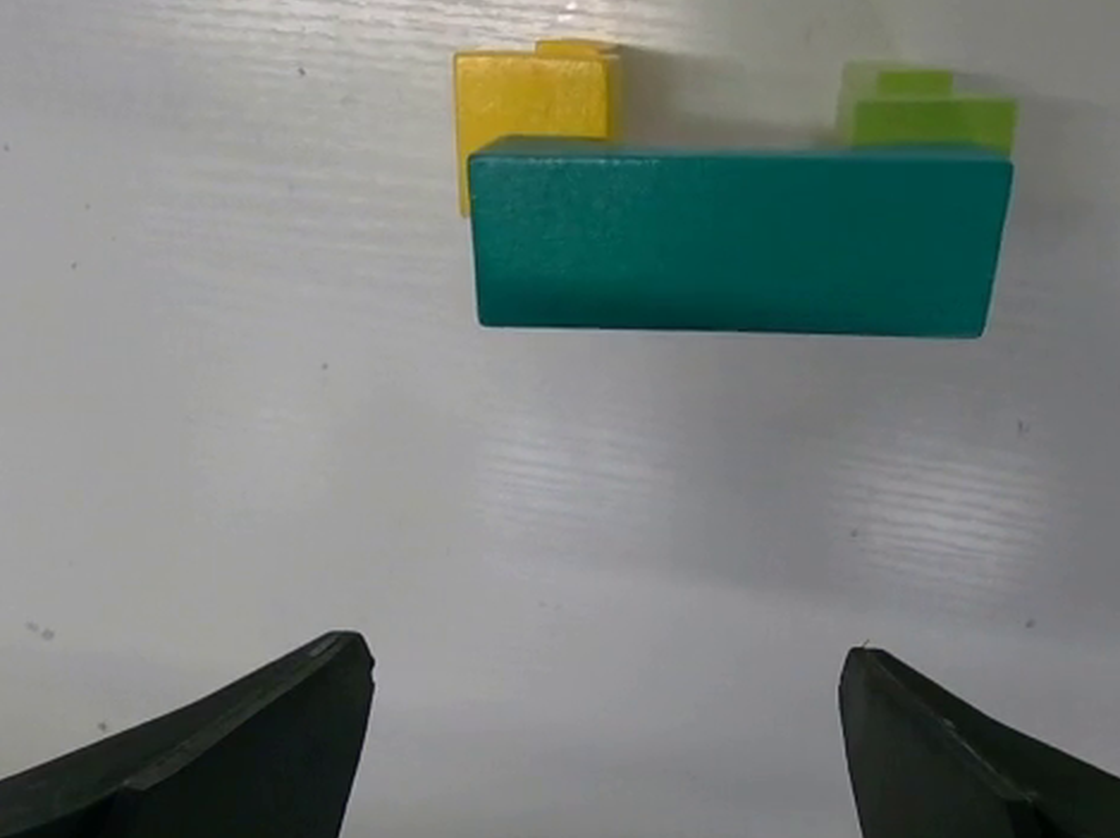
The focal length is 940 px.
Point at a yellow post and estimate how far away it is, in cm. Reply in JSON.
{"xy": [524, 99], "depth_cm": 14.9}
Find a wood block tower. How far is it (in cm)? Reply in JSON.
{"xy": [739, 213], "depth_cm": 13.0}
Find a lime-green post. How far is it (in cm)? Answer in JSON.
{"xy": [925, 106], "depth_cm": 14.3}
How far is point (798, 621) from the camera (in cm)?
27.9
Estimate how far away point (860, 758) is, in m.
0.136
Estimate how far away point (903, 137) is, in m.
0.145
